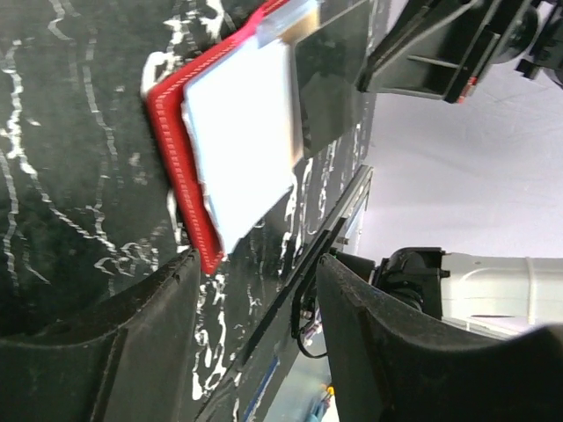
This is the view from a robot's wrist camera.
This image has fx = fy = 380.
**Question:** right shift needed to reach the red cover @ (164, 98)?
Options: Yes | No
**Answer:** No

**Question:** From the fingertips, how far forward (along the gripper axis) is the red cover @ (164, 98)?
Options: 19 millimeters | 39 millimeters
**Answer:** 39 millimeters

